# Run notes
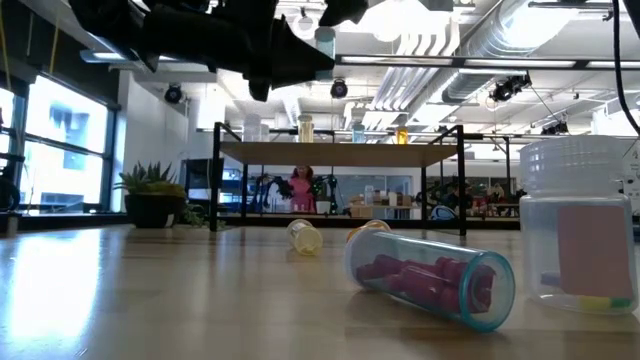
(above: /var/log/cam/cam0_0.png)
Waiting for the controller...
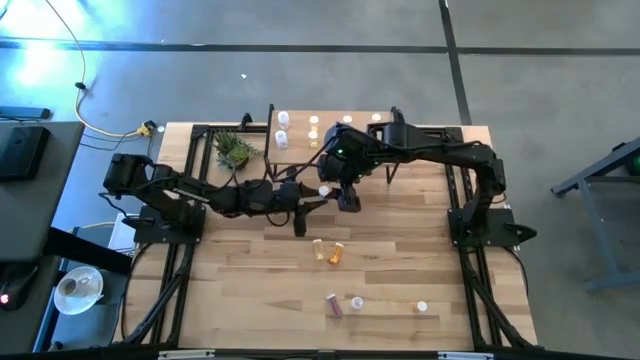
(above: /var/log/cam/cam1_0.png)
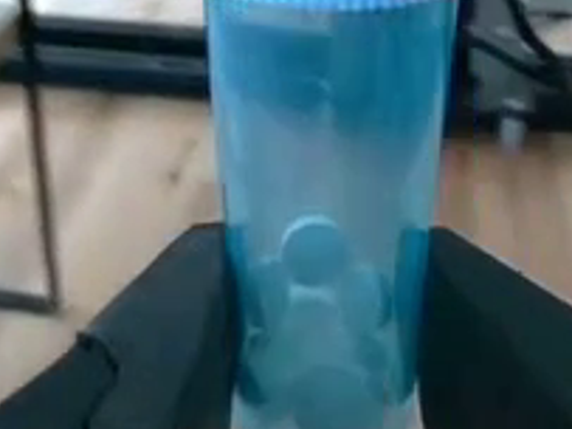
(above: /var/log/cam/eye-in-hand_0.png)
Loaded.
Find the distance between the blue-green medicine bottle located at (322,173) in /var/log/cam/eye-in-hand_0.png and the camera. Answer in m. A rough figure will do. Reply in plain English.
Approximately 0.09 m.
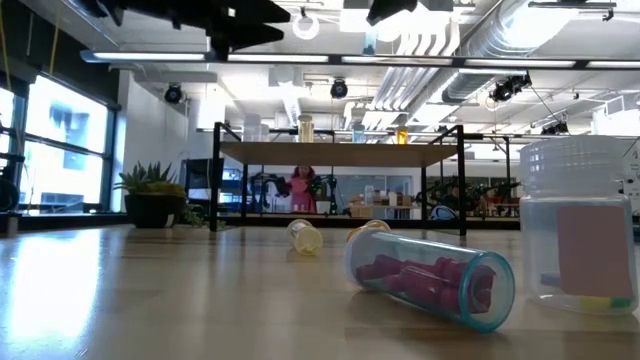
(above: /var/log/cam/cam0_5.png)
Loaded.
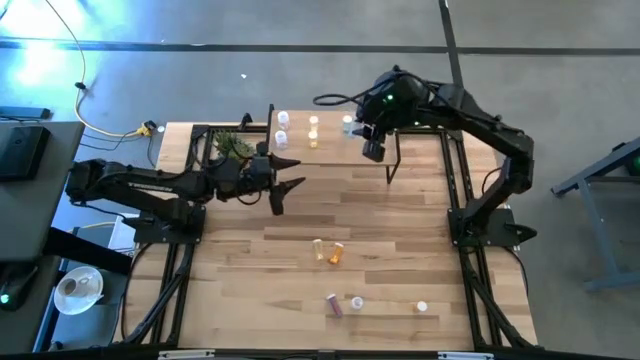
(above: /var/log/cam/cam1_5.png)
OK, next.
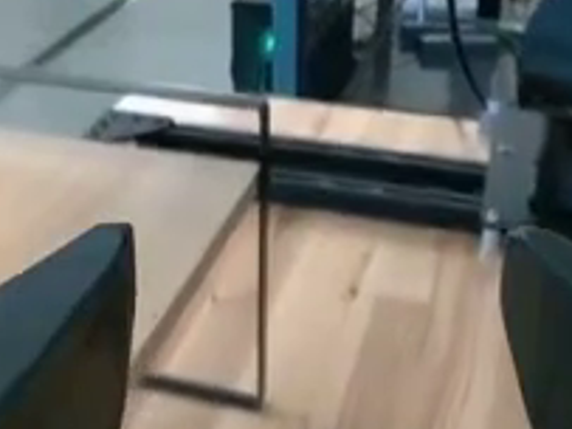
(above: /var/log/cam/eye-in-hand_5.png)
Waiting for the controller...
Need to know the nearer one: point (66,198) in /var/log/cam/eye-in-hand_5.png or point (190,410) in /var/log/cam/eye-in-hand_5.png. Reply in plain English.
Point (66,198) in /var/log/cam/eye-in-hand_5.png, by the look of it.
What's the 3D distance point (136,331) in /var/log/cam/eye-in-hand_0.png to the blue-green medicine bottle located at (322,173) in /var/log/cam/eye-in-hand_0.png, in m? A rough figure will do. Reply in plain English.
About 0.02 m apart.
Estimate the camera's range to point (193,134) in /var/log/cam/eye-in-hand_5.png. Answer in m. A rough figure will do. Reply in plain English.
Looks like 0.75 m.
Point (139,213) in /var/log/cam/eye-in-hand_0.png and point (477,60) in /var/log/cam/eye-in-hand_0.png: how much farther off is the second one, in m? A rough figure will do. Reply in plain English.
Something like 0.08 m.
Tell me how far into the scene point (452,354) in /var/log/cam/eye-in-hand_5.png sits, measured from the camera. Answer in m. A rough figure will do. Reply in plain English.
Somewhere near 0.54 m.
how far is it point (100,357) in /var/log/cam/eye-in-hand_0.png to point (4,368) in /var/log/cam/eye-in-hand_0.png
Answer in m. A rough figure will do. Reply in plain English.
roughly 0.33 m
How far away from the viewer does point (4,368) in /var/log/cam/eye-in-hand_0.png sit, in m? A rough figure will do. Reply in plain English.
It's 0.38 m away.
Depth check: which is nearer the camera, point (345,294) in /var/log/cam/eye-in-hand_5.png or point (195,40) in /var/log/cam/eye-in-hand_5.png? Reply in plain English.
Point (345,294) in /var/log/cam/eye-in-hand_5.png is nearer the lens.
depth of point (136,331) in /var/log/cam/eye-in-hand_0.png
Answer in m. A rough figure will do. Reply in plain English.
It's 0.08 m away.
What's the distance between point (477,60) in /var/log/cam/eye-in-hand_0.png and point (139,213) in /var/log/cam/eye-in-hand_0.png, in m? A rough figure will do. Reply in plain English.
Roughly 0.23 m in a straight line.
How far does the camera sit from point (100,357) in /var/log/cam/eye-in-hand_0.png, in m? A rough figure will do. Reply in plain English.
Approximately 0.07 m.
